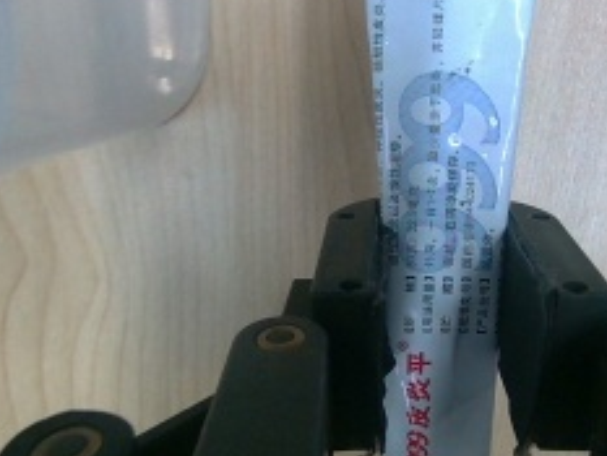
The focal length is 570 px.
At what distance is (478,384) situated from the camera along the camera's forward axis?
0.312ft

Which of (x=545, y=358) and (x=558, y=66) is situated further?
(x=558, y=66)

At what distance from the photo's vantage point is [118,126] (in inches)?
7.25

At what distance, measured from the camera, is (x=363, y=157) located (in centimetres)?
17.0

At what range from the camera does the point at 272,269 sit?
0.614 ft

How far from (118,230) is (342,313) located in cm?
13.5

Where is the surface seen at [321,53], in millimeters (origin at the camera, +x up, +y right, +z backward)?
(50, 6, -164)

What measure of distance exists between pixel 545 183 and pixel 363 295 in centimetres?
10.7

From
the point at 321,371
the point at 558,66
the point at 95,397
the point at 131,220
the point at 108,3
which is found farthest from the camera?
the point at 95,397

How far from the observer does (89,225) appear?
197 millimetres

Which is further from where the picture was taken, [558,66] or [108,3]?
[108,3]

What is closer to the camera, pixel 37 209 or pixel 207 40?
pixel 207 40

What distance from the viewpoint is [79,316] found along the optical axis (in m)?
0.209

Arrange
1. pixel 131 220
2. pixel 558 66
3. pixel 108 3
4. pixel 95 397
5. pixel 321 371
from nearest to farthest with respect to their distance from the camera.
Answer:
pixel 321 371, pixel 558 66, pixel 108 3, pixel 131 220, pixel 95 397

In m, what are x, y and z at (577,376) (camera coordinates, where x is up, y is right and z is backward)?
(-0.021, 0.038, -0.074)

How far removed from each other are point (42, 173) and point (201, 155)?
0.177ft

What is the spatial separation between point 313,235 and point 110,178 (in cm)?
6.7

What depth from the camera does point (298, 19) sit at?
0.162 metres

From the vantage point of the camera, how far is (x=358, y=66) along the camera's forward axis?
162mm

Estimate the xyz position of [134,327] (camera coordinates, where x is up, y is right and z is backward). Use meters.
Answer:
(-0.034, -0.057, -0.205)

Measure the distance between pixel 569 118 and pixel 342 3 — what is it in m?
0.072

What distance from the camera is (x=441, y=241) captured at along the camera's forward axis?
0.087m

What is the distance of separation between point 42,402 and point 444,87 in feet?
0.671
